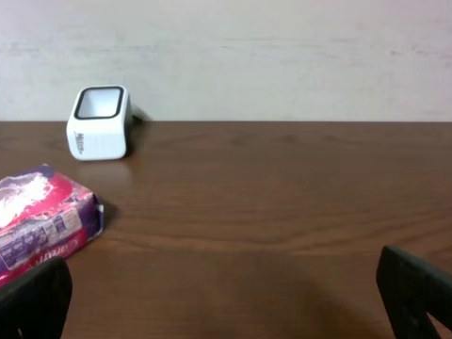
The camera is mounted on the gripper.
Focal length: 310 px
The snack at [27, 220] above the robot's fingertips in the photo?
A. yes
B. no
A. yes
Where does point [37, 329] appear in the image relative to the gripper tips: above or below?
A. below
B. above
A. below
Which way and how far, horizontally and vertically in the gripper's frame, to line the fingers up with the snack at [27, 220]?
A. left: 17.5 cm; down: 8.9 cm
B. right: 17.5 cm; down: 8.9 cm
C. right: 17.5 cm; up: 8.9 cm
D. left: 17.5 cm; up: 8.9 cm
A. left: 17.5 cm; down: 8.9 cm
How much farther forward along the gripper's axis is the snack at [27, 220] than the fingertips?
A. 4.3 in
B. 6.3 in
B. 6.3 in
